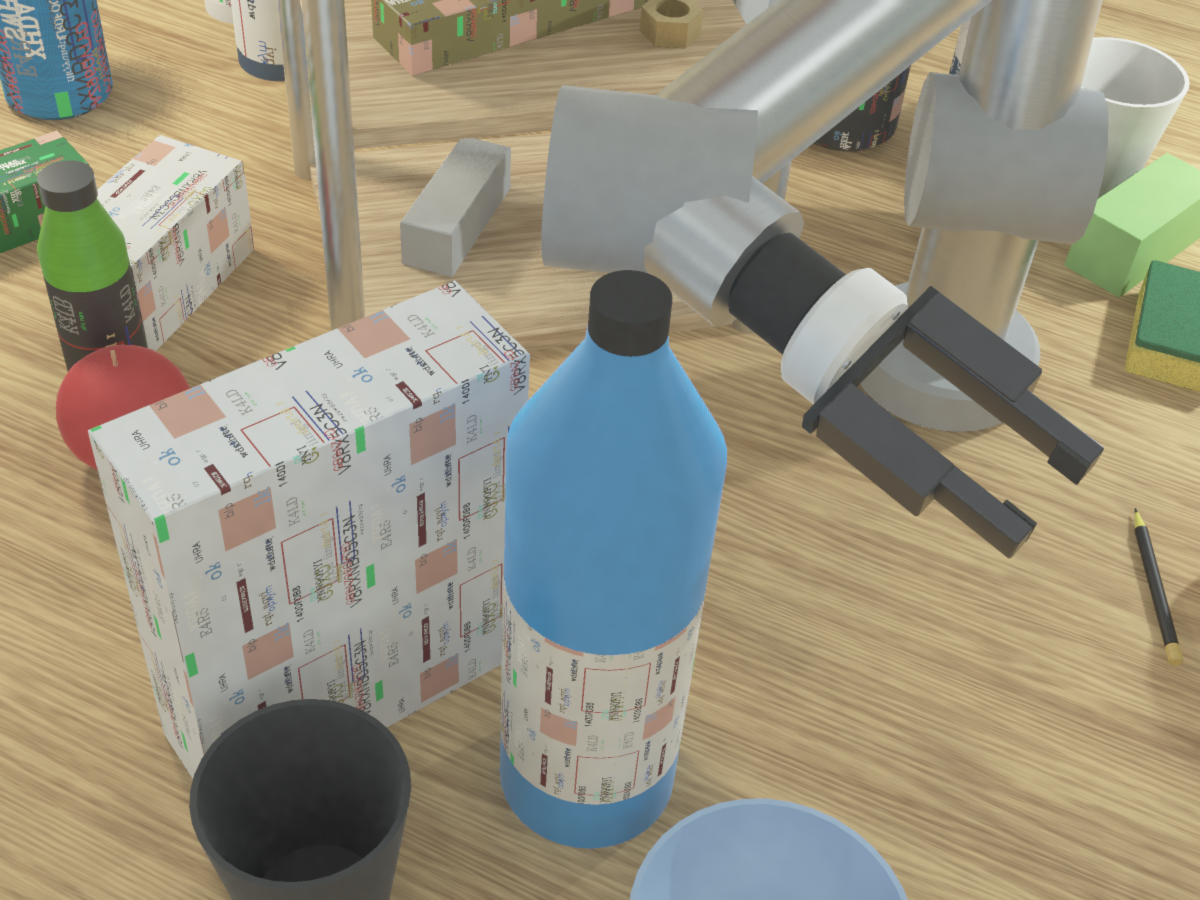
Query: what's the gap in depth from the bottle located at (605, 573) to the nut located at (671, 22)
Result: about 31.3 cm
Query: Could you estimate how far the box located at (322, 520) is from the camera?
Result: about 65.9 cm
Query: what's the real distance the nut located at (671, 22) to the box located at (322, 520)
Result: about 41.5 cm
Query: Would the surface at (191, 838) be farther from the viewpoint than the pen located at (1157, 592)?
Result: no
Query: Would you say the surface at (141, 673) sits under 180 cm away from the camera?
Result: yes
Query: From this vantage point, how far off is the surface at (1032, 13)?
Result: about 81.6 cm
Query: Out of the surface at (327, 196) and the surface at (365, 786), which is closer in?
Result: the surface at (365, 786)
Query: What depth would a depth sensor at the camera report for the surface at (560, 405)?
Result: about 58.5 cm
